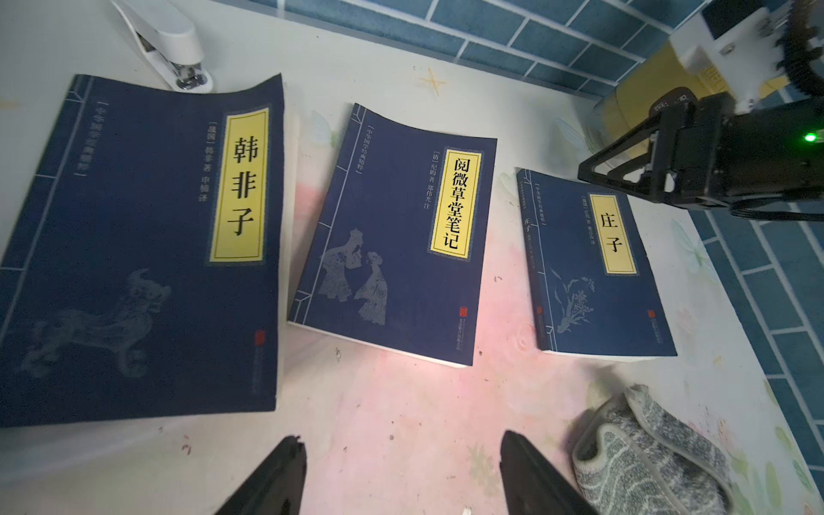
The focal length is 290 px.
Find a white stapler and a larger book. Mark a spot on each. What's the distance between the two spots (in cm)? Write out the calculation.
White stapler: at (170, 45), depth ≈ 16.6 cm
Larger book: at (146, 250), depth ≈ 15.5 cm
Gap across the image ≈ 11.1 cm
Depth gap = 16.6 − 15.5 = 1.1 cm
Straight-line distance = √(gap across the image² + depth gap²) = √(11.1² + 1.1²) = 11.2 cm
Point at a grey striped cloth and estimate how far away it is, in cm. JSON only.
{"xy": [646, 460], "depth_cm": 23.8}
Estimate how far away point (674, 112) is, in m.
0.200
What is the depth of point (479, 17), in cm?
32.5
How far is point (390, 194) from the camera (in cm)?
22.4
